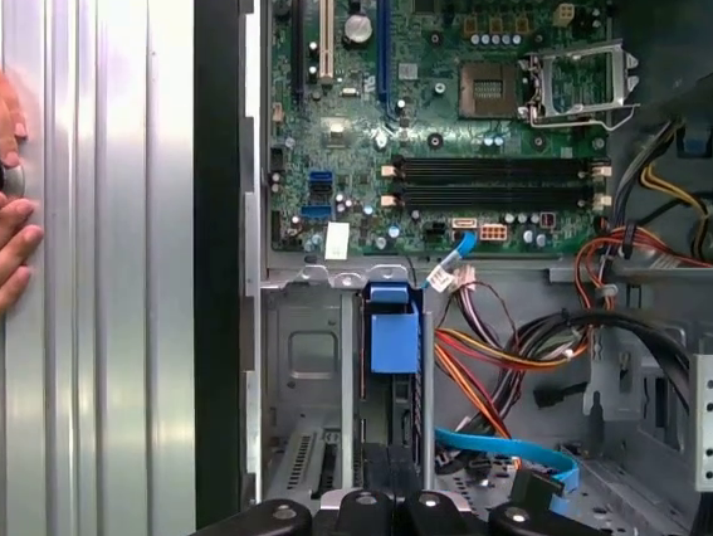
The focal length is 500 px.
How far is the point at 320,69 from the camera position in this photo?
36.0cm

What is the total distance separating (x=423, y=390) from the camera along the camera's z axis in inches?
9.31

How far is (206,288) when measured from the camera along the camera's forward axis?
209 mm

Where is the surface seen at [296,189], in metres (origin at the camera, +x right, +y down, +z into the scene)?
(-0.045, -0.058, 0.367)

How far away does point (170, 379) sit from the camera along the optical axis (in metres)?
0.39

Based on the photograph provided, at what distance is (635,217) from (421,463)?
26.5cm

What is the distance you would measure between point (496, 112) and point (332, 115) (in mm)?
120

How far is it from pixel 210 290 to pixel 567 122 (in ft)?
0.96

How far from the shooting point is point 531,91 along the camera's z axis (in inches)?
14.51

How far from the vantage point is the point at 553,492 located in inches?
6.93

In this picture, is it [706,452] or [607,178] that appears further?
[607,178]

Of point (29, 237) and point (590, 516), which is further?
point (29, 237)

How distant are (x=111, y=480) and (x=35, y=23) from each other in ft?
1.19

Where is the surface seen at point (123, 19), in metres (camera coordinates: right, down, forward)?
(-0.180, -0.192, 0.382)

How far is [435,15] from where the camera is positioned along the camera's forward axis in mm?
369

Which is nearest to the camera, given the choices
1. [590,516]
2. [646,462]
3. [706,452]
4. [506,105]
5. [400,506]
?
[400,506]

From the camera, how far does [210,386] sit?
0.684ft
